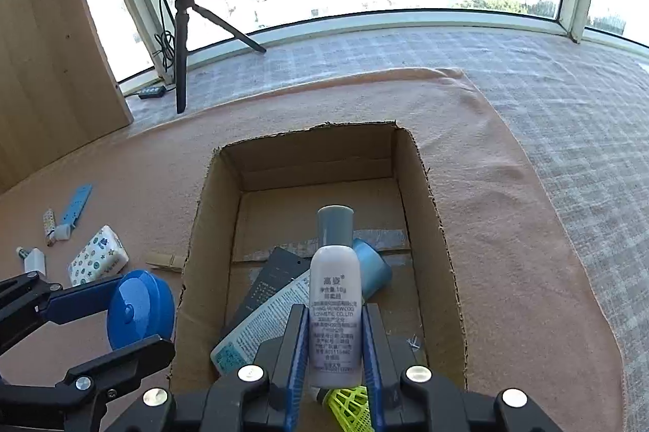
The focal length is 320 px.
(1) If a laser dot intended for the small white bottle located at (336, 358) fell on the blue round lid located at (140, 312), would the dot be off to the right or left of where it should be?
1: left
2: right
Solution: 1
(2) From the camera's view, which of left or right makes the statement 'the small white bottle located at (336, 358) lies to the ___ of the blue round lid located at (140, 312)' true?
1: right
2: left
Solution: 1
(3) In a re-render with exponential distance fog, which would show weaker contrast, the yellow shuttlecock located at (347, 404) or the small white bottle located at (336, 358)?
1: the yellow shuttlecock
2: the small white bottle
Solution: 1
